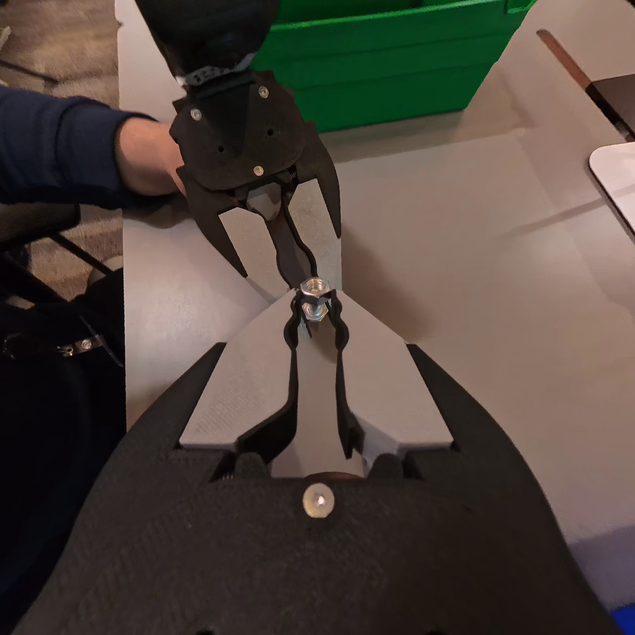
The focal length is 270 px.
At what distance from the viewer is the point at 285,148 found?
0.161m

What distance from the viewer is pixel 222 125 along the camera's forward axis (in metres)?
0.152

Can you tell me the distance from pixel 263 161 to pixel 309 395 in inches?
6.73

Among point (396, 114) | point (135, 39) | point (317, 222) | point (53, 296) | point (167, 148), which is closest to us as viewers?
point (317, 222)

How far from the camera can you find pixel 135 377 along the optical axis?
0.225 metres

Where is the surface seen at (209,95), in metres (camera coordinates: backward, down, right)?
(-0.148, -0.124, -0.060)

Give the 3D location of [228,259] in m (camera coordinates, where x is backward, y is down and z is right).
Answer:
(-0.169, -0.037, -0.057)

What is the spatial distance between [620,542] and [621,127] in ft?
1.481

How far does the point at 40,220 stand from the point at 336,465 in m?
0.473

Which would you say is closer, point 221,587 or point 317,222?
point 221,587

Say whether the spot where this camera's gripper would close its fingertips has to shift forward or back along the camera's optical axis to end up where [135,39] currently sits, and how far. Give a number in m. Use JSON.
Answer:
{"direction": "forward", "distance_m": 0.219}

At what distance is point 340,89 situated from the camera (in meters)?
0.271

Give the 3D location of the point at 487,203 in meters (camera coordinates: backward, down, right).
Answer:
(-0.286, -0.123, 0.183)

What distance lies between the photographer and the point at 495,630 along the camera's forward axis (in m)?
0.037

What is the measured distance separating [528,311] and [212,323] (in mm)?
290

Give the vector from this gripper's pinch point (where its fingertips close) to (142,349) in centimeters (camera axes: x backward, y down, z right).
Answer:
(-8.0, 4.2, -15.2)

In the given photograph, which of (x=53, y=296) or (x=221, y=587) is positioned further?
(x=53, y=296)

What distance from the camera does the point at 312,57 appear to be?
0.237 metres

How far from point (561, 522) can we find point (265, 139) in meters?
0.329

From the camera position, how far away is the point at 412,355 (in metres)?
0.090

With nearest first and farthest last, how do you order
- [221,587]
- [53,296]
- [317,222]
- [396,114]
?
1. [221,587]
2. [317,222]
3. [396,114]
4. [53,296]

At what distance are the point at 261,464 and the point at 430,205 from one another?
0.994 feet

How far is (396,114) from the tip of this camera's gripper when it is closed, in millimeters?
292

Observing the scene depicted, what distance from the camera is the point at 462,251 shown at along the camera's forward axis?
267mm

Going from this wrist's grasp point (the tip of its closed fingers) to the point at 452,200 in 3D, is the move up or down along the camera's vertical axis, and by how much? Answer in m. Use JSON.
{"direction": "up", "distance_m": 0.111}

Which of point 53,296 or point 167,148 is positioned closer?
point 167,148

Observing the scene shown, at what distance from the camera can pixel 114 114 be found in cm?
22.6
